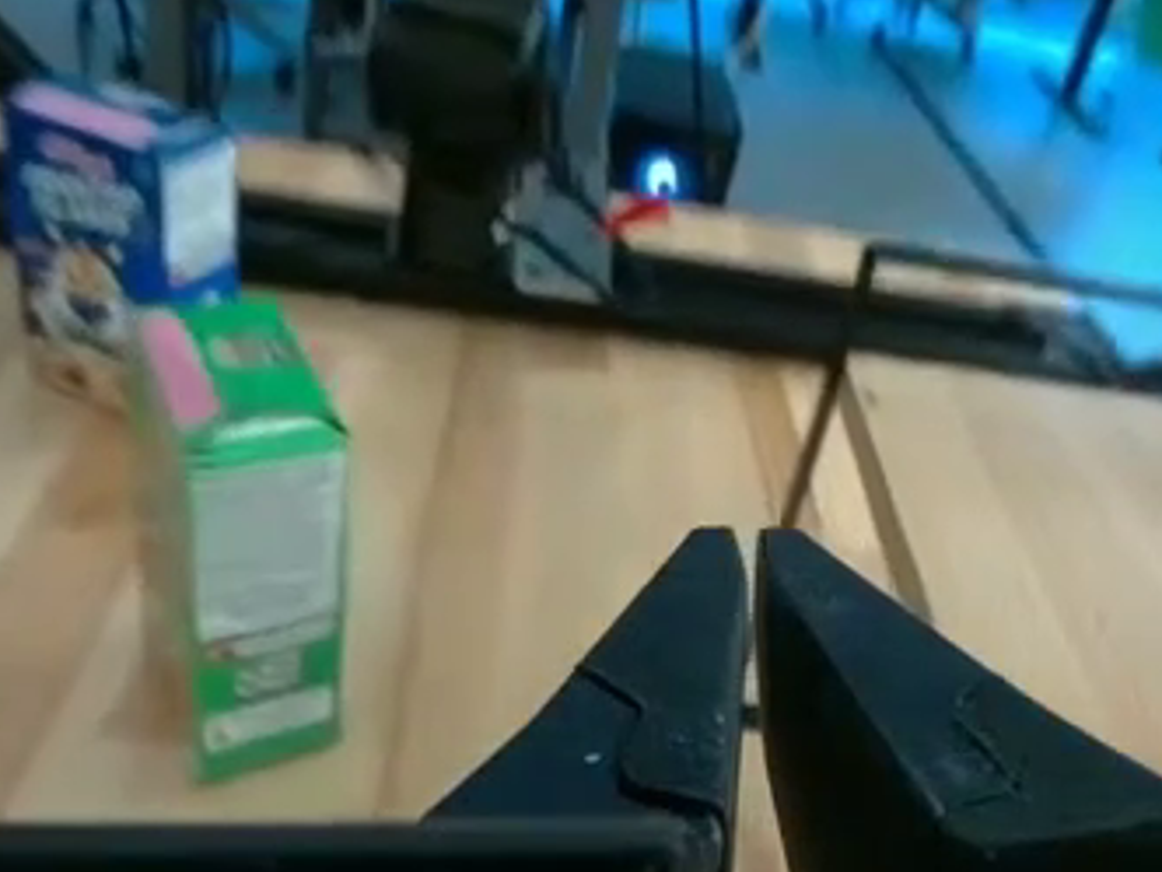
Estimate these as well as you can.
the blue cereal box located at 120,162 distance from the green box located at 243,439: 185 mm
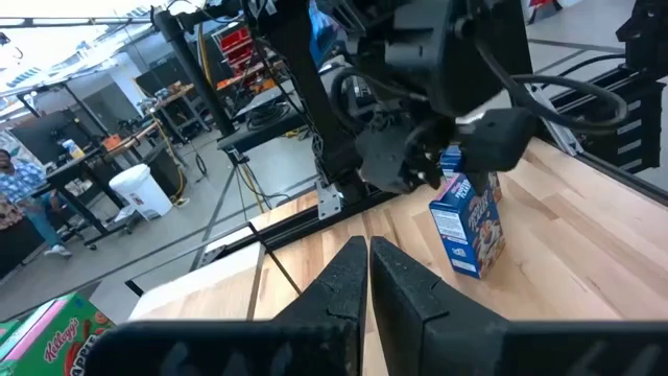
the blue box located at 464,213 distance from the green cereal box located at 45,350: 395 mm
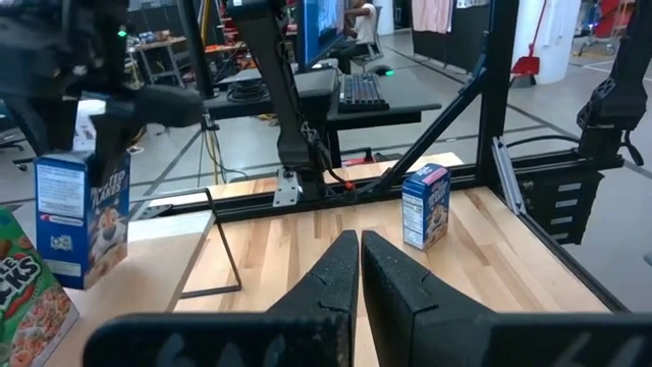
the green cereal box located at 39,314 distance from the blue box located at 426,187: 445 mm
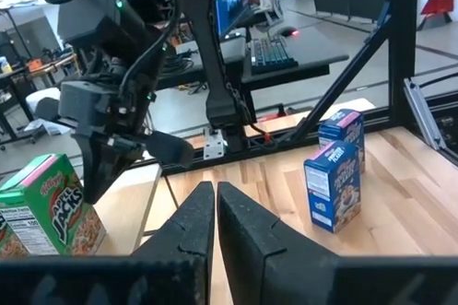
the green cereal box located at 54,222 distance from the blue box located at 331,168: 350 mm
